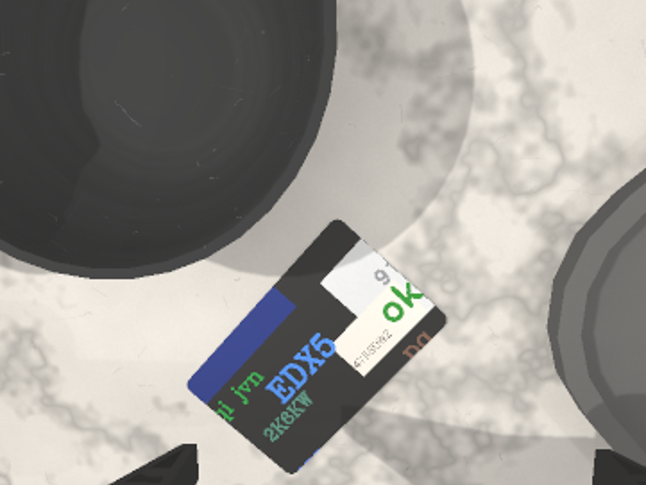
Input: Give the distance from the end effector fingertips to the card. In m, please. Digits only.
Output: 0.056
Input: The bowl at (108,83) is the target. How far do I shift sideways and vertically to align? In m, please. Digits only. Positive means right and down.
Output: [-0.092, -0.107]
Input: Estimate the left/right move needed to align the gripper with the surface at (364,86). In m, please. Digits only. Count right as positive.
Output: -0.009
Input: How far is the fingertip position from the surface at (38,396)? In m, please. Digits only.
Output: 0.143
Input: Along the gripper's pointing direction, would the bowl lie beyond a 0.02 m advance?
Output: yep
Input: The surface at (104,399) sideways from the fingers: how far? In m, please. Digits only. Use signs: + is right.
Output: -0.107
